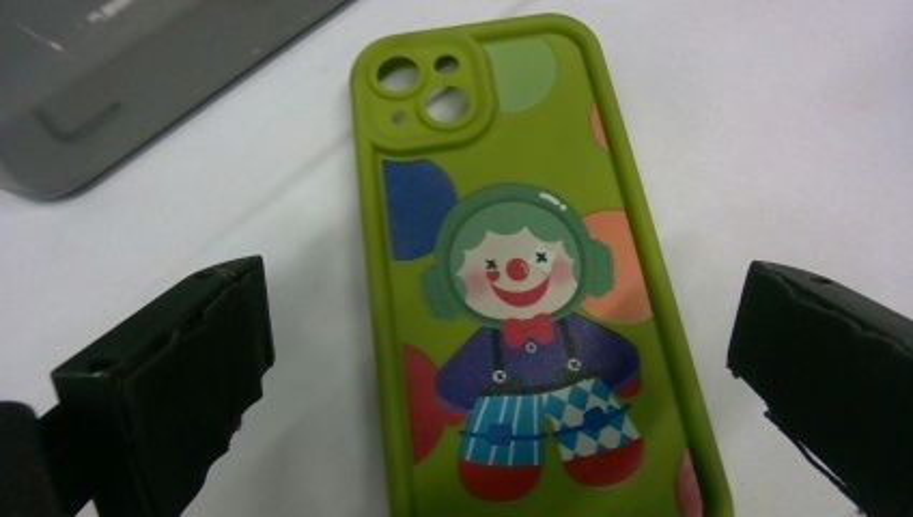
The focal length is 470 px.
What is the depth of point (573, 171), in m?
0.127
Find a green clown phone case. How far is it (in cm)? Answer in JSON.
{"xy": [545, 423], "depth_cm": 10.8}
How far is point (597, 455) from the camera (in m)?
0.106
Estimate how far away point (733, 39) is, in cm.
15.0
